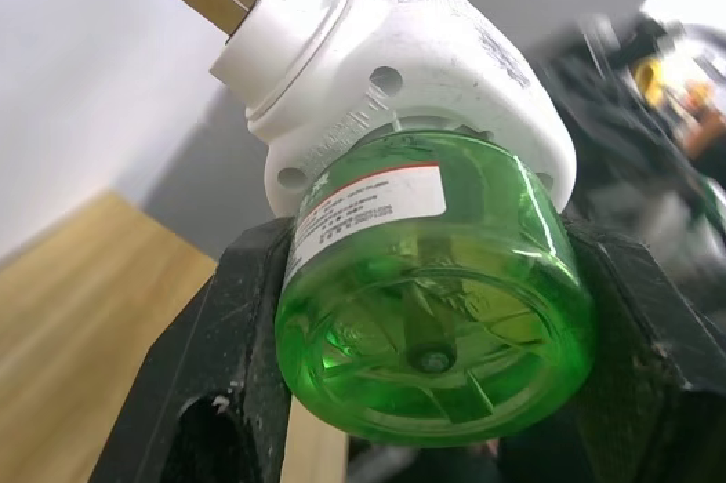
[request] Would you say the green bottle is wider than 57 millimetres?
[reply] no
